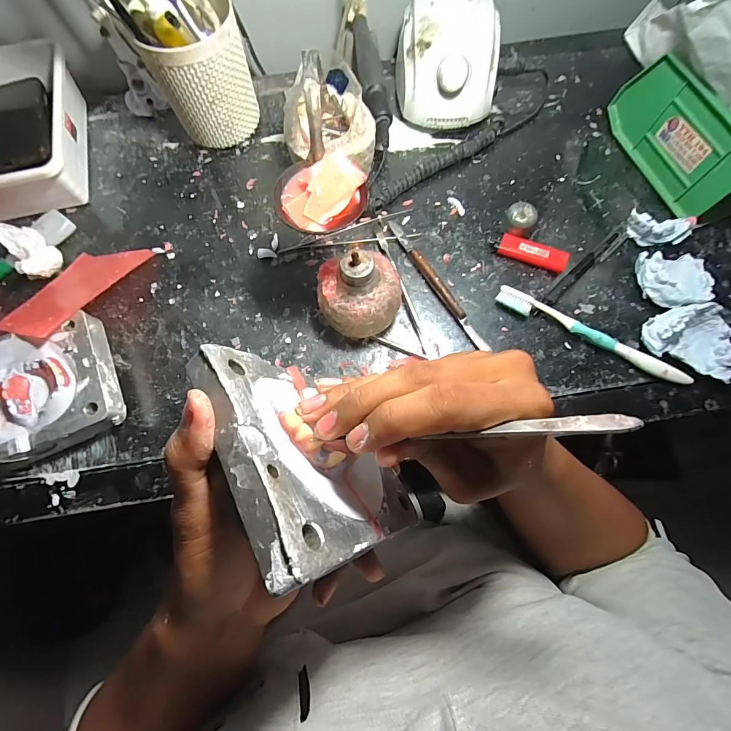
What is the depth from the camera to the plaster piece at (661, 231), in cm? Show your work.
Edge pixels: (626, 222), (692, 232)
True size parallel to the image plane ~ 6.9 cm
Size in the image = sqrt((692 - 626)**2 + (232 - 222)**2) = 67 px
Focal length ~ 370 px
Depth = focal length * true size / size in the image = 370 * 6.9 / 67 = 38.1 cm
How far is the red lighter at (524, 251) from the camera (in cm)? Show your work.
Edge pixels: (489, 239), (566, 265)
True size parallel to the image plane ~ 8.4 cm
Size in the image = sqrt((566 - 489)**2 + (265 - 239)**2) = 81 px
Depth = focal length * true size / size in the image = 370 * 8.4 / 81 = 38.4 cm
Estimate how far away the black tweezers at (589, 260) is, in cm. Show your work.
Edge pixels: (544, 302), (626, 229)
True size parallel to the image plane ~ 11.1 cm
Size in the image = sqrt((626 - 544)**2 + (302 - 229)**2) = 110 px
Depth = focal length * true size / size in the image = 370 * 11.1 / 110 = 37.3 cm
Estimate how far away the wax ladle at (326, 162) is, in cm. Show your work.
Edge pixels: (317, 51), (290, 227)
True size parallel to the image plane ~ 13.5 cm
Size in the image = sqrt((317 - 290)**2 + (227 - 51)**2) = 178 px
Depth = focal length * true size / size in the image = 370 * 13.5 / 178 = 28.1 cm
